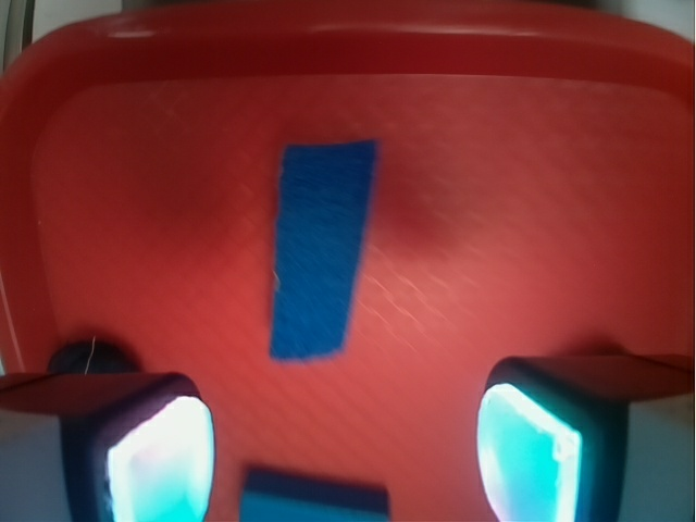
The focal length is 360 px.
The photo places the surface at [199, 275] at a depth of 13.8 cm.
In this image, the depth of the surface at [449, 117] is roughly 12.2 cm.
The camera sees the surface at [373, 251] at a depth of 13.4 cm.
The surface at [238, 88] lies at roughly 12.1 cm from the camera.
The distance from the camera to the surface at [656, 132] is 12.0 cm.
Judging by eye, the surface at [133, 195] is 13.1 cm from the camera.
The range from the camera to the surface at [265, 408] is 15.3 cm.
